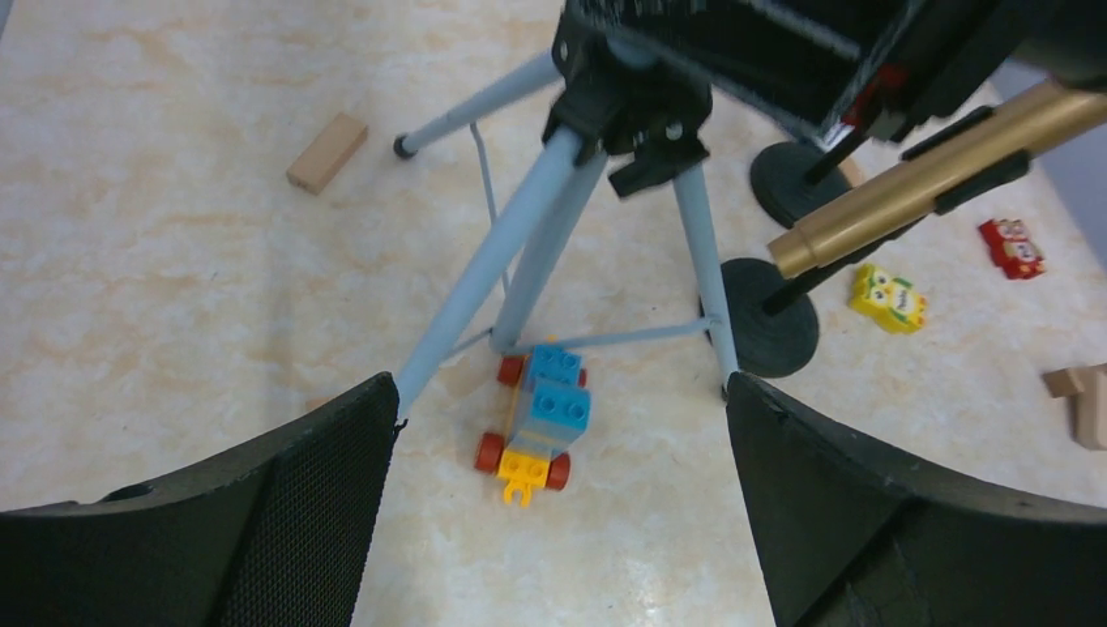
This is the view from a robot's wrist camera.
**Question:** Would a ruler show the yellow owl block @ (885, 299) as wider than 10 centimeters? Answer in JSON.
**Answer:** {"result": false}

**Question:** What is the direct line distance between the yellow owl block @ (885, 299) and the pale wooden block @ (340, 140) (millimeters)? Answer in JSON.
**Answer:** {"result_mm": 506}

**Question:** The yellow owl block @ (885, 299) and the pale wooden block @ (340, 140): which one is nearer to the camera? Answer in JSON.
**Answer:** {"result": "pale wooden block"}

